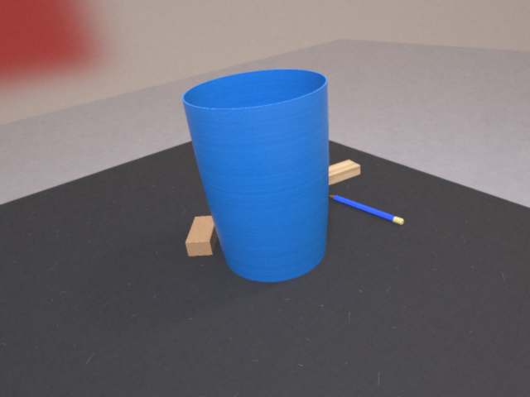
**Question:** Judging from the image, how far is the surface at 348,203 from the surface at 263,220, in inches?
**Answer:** 7.6

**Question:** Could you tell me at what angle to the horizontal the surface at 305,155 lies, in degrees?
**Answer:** 89

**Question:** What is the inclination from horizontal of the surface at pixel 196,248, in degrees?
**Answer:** 90

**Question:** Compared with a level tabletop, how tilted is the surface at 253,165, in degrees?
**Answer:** 89

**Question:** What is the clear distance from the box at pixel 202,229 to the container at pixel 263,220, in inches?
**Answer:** 0.5

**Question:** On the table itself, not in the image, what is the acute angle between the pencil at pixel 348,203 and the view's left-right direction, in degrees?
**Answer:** 47

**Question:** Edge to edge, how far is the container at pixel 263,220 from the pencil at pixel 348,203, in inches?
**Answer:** 2.6

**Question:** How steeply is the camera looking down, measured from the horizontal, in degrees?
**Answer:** 29

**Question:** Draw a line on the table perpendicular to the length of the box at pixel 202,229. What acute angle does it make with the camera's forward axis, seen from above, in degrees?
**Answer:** 87

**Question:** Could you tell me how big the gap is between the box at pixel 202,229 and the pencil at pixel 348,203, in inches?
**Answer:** 6.2

